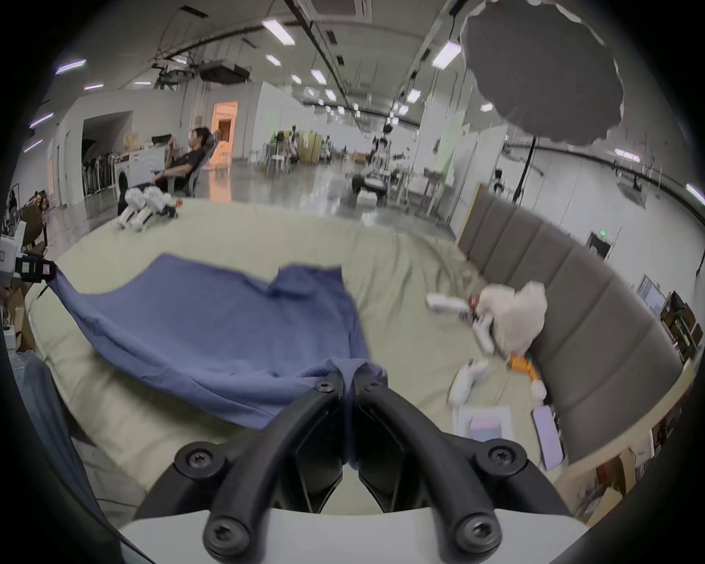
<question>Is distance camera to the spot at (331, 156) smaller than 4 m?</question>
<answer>nope</answer>
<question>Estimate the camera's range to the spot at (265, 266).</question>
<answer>Depth: 0.57 m.</answer>
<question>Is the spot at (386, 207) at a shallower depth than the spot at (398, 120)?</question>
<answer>yep</answer>
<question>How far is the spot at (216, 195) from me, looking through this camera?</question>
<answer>2.77 m or so.</answer>
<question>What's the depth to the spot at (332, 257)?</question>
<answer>0.68 m from the camera.</answer>
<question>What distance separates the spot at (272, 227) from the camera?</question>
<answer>The spot at (272, 227) sits about 0.79 m away.</answer>
